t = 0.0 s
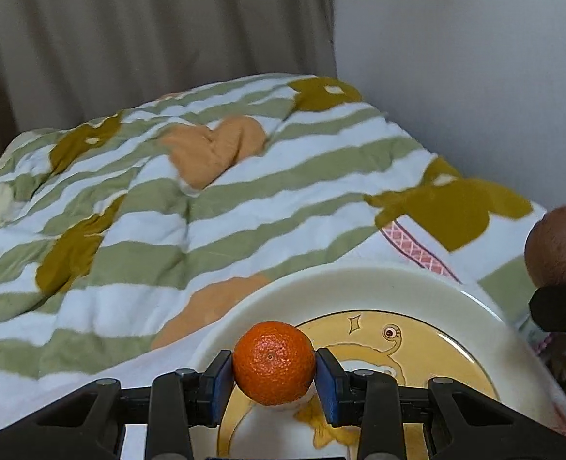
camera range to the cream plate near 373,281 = 0.214 m.
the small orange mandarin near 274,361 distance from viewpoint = 0.127 m.
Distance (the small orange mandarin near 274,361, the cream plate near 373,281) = 0.105 m.
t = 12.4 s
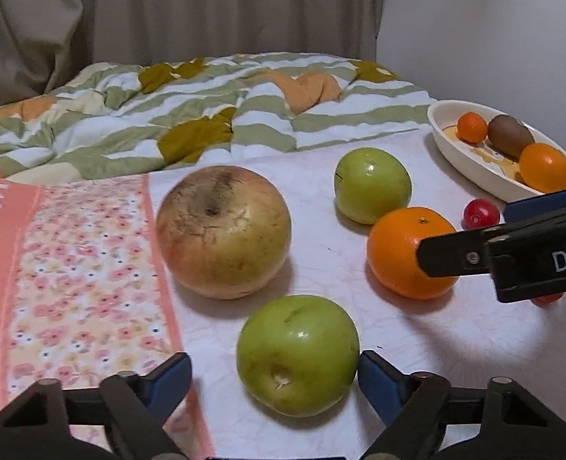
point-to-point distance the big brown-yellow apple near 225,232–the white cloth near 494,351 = 0.167 m.
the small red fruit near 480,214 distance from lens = 0.243 m.
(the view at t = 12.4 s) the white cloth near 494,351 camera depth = 0.179 m.
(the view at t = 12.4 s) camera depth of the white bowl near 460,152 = 0.286 m.
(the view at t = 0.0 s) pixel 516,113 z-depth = 0.590 m.
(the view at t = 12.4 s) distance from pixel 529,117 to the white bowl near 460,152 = 0.783 m.
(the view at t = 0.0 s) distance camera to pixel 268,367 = 0.126 m.
